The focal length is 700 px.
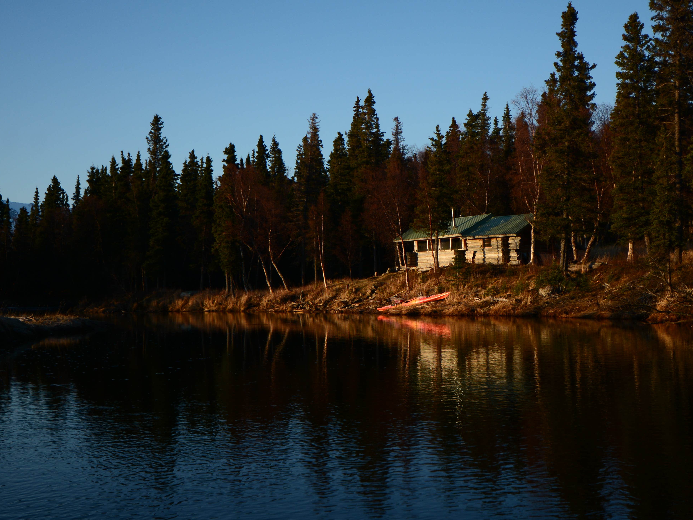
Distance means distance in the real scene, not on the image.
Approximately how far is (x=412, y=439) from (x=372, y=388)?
7579mm

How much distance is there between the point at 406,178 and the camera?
259 feet

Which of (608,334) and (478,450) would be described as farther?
(608,334)

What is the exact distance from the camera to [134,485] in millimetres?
14837

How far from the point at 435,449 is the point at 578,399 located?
22.5 feet

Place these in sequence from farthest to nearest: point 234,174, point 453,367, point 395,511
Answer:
1. point 234,174
2. point 453,367
3. point 395,511

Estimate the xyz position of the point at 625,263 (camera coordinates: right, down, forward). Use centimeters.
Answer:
(2140, 26, 5208)

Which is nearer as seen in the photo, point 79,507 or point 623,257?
point 79,507

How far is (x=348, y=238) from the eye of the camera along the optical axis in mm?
77062

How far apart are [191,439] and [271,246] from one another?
197 feet

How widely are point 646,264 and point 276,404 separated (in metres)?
33.6

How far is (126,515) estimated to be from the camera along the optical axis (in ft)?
43.0

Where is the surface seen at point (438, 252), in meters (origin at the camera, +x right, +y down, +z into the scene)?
(9.36, -0.80, 69.75)

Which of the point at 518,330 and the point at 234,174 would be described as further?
the point at 234,174

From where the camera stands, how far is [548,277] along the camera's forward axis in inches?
2079

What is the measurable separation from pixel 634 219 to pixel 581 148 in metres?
7.93

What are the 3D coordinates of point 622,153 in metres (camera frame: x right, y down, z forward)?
(20.42, -7.86, 49.81)

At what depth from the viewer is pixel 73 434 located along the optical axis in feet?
64.6

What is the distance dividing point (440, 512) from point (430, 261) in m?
59.8

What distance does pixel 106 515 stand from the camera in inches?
519

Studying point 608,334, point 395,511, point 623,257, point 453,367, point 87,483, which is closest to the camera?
point 395,511

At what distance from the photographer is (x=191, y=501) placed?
44.9ft

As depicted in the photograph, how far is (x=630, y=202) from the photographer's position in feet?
157
